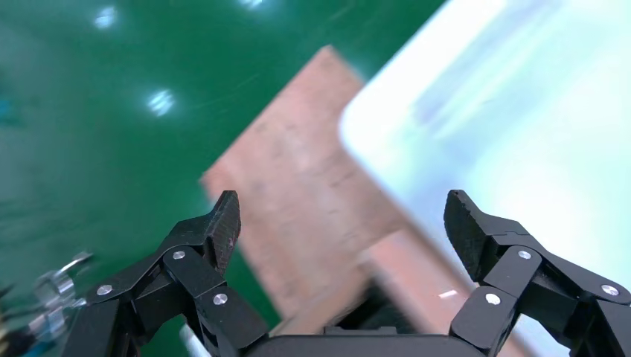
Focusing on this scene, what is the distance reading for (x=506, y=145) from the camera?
0.338 meters

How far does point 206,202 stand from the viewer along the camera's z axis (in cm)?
51.4

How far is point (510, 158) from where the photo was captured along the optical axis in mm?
338
